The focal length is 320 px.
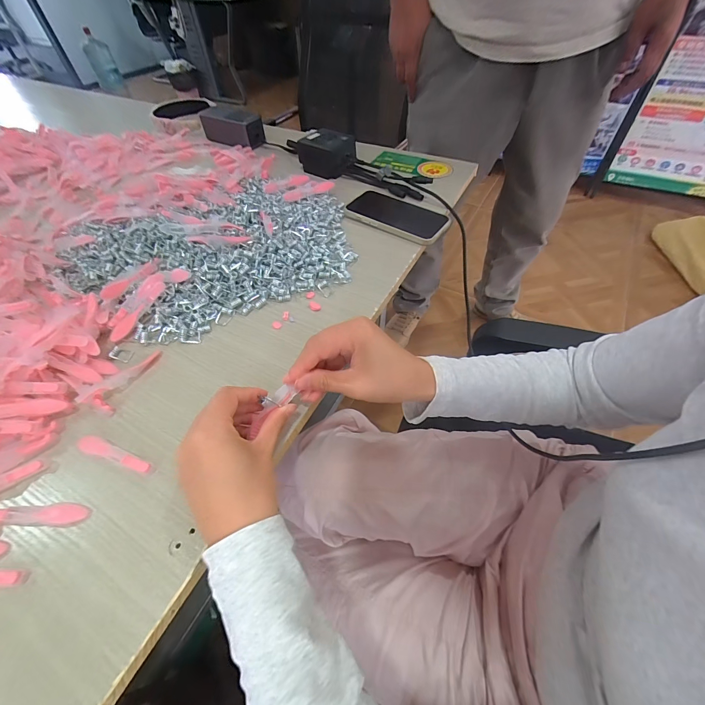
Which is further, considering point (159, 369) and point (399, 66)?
point (399, 66)

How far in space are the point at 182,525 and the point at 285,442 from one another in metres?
0.09

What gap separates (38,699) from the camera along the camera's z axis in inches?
7.22

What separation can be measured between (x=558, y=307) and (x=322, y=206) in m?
1.25

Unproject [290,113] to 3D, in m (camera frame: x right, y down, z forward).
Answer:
(-0.217, -0.837, 1.120)

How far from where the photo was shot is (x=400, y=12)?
0.59 m

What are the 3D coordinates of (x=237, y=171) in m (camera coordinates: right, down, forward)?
(-0.197, -0.311, 0.549)

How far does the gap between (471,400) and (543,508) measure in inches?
6.55

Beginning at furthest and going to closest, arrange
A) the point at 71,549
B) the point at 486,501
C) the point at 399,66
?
the point at 399,66 → the point at 486,501 → the point at 71,549

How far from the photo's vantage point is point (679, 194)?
1680mm

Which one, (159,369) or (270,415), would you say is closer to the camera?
(270,415)

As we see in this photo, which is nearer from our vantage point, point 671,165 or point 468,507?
point 468,507

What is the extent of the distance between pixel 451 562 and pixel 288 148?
0.73 m

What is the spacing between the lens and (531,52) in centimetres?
53.9

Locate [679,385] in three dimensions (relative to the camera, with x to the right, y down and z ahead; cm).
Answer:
(22.7, 2.3, 22.2)

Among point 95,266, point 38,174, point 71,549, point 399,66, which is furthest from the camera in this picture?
point 399,66

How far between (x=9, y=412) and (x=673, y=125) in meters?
2.54

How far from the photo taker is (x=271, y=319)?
35.8 centimetres

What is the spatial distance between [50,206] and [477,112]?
2.563 ft

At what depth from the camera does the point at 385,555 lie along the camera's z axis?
406mm

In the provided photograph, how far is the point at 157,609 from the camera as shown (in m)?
0.20

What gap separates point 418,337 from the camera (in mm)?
1214

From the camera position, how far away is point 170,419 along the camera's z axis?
11.32 inches
